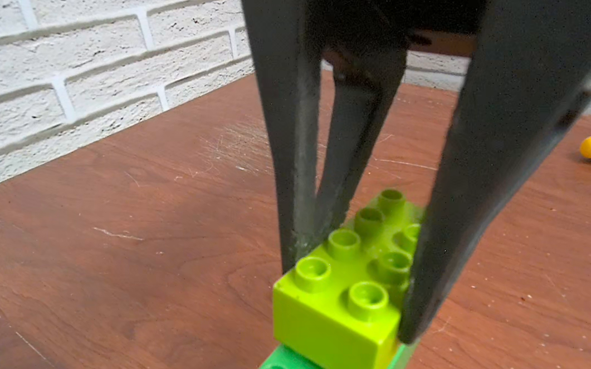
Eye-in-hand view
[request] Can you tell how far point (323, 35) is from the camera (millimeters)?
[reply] The camera is 95 millimeters from point (323, 35).
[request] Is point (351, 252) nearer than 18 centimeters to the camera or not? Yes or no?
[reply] yes
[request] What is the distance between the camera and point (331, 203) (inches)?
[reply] Looks like 4.6 inches.
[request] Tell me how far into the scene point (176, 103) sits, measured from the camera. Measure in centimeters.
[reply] Depth: 61.6 centimeters.
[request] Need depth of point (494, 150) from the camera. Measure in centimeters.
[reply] It's 6.6 centimeters away.
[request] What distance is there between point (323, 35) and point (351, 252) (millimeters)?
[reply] Roughly 51 millimeters in a straight line.
